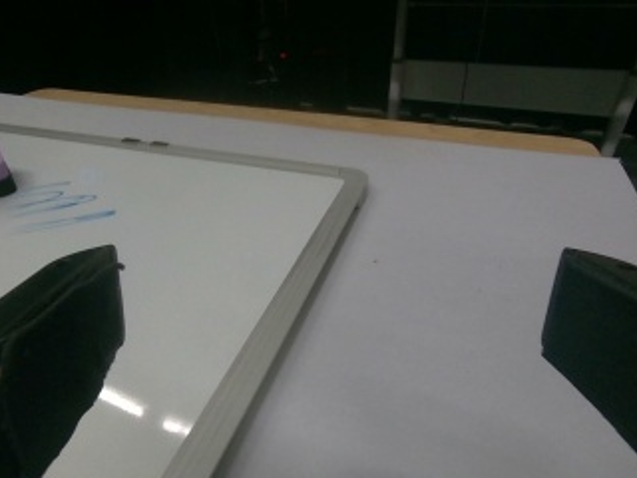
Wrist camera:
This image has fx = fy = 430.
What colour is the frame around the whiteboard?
The frame is grey.
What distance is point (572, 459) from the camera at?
169 mm
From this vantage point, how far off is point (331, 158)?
386 mm
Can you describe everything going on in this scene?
A whiteboard with a grey frame lies on a pale table, with a few blue marks on its surface and part of a purple and black object at the left edge. Two dark gripper fingers reach in from the left and right sides. Behind the table the background is mostly dark, with some metal framework visible on the right.
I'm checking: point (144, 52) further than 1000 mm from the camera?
yep
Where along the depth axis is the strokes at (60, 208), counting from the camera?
309 mm
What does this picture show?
It shows a gripper's view of a framed whiteboard with some marker scribbles, lying flat on a light-coloured table.
